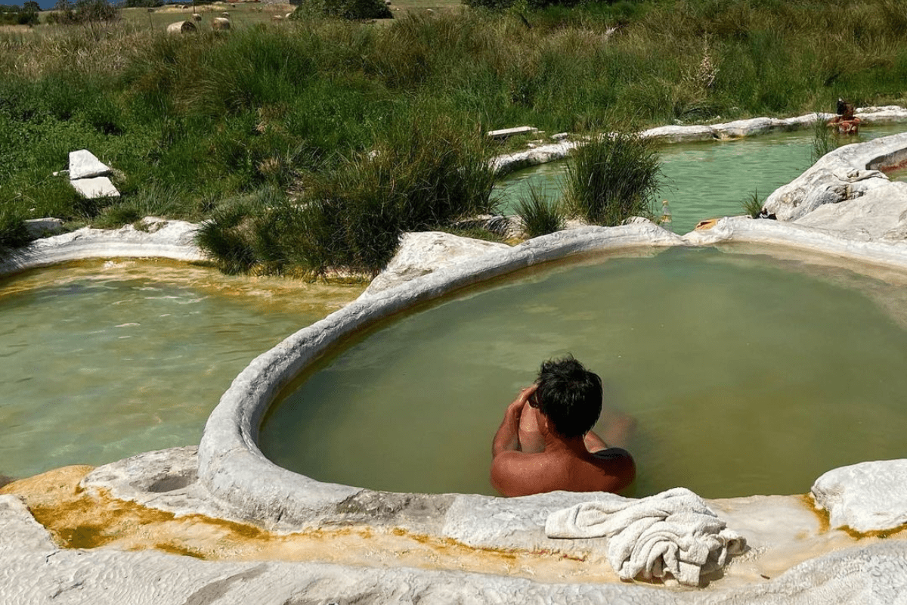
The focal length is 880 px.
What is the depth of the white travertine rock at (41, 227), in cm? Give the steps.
Opposite edges: (25, 228), (63, 224)
Physical size: about 31.7 cm
Apparent size = sqrt((63 - 25)^2 + (228 - 224)^2) = 38 px
Depth = focal length * physical size / apparent size = 880 * 31.7 / 38 = 734.1 cm
